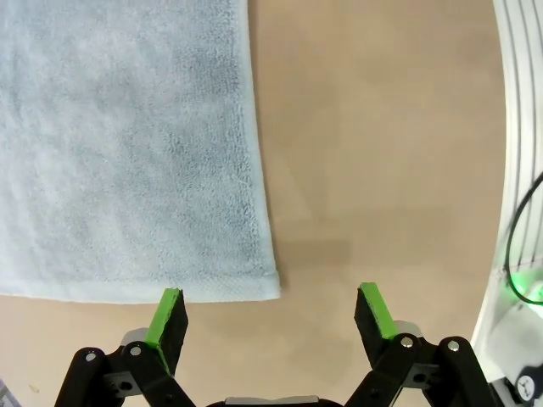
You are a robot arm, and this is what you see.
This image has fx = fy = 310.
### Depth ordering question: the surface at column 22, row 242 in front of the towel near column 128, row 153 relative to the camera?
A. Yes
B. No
B

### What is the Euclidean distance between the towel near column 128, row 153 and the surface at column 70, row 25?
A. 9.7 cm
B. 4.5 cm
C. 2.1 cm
A

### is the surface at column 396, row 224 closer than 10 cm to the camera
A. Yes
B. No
B

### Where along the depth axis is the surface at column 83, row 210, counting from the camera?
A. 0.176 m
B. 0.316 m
A

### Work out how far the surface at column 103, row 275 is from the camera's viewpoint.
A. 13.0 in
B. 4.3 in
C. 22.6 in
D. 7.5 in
D

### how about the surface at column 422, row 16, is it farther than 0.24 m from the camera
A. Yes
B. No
B

